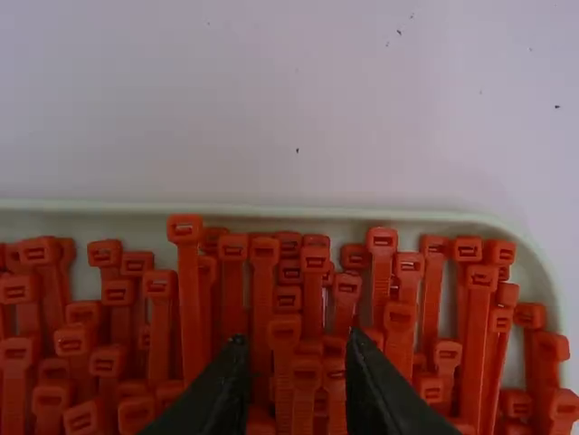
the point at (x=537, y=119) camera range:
14.2 centimetres.
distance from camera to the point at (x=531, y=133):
14.2 centimetres.
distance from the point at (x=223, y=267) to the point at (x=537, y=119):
13.7 centimetres.
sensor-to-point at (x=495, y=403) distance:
11.6 centimetres.
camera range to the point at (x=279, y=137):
13.0 centimetres.
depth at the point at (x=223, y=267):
11.2 centimetres.
